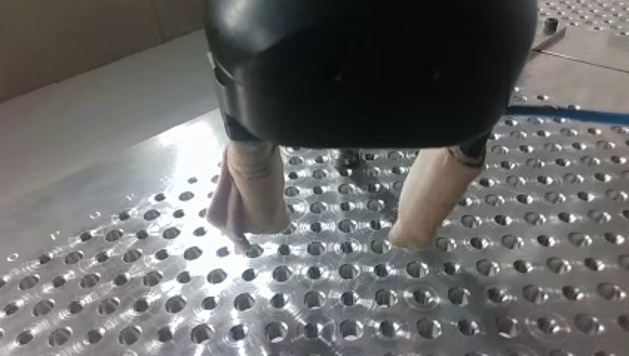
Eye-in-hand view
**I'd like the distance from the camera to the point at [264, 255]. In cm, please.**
around 20.2 cm

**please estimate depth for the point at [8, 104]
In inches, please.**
around 78.2 in

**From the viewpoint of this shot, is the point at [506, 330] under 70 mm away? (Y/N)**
N

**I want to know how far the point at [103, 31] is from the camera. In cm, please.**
around 221.7 cm

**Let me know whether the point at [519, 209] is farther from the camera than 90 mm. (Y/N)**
Y

